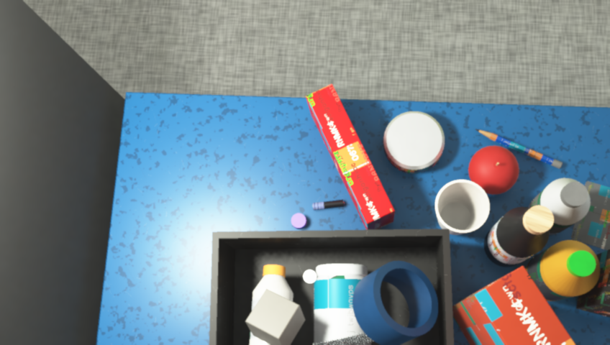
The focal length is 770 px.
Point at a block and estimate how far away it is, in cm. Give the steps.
Position in the image: (275, 319)
Edges: (255, 307), (296, 332)
Size in the image = √((296 − 255)² + (332 − 307)²) = 48 px
Physical size ≈ 6.1 cm
Depth = focal length × physical size ÷ size in the image = 770 × 6.1 ÷ 48 = 97.9 cm
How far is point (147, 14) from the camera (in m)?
2.21
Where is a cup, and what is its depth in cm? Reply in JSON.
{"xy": [462, 206], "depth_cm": 108.0}
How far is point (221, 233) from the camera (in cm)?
98.5
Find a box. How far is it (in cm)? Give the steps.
Position in the image: (350, 159)
Edges: (335, 165), (365, 151)
Size in the image = √((365 − 335)² + (165 − 151)²) = 33 px
Physical size ≈ 4.4 cm
Depth = focal length × physical size ÷ size in the image = 770 × 4.4 ÷ 33 = 102.7 cm
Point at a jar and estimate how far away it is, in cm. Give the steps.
Position in the image: (336, 301)
Edges: (340, 264), (340, 338)
Size in the image = 338 − 264 = 74 px
Physical size ≈ 9.5 cm
Depth = focal length × physical size ÷ size in the image = 770 × 9.5 ÷ 74 = 98.9 cm
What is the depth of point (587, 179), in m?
1.08
